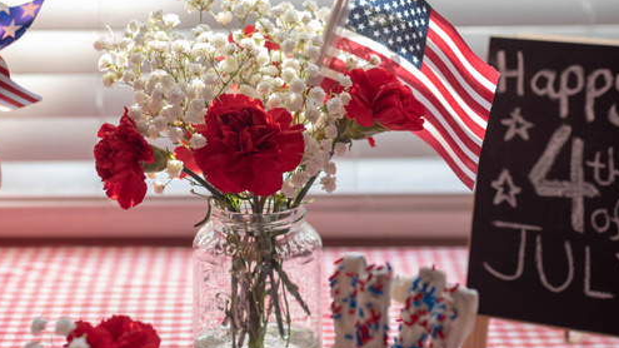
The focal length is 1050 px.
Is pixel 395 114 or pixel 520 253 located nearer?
pixel 395 114

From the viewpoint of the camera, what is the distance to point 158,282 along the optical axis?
1635 millimetres

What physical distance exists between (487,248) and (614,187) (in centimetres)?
18

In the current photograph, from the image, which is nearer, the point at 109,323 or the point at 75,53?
the point at 109,323

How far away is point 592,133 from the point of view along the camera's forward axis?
4.65ft

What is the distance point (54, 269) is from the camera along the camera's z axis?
1673mm

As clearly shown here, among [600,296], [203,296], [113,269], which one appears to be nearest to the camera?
[203,296]

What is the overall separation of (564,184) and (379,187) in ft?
1.58

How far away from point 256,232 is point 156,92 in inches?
7.0

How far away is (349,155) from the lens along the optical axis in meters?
1.82

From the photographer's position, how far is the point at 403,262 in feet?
5.69

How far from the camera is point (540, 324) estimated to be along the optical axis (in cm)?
140

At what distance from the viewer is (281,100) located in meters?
0.99

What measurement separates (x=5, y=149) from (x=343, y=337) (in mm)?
1080

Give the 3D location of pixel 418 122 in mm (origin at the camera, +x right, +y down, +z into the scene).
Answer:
(102, -49, 992)

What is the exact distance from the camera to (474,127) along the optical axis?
1.13 metres

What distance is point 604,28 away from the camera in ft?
6.01

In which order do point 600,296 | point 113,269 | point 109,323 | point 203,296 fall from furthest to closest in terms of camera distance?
point 113,269
point 600,296
point 203,296
point 109,323

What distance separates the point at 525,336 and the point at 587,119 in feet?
1.03

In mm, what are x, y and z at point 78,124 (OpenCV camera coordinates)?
(-399, -85, 1794)

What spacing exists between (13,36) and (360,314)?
0.62 metres

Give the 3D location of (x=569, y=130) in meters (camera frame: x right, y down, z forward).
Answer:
(0.35, -0.06, 1.42)

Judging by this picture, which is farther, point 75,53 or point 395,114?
point 75,53
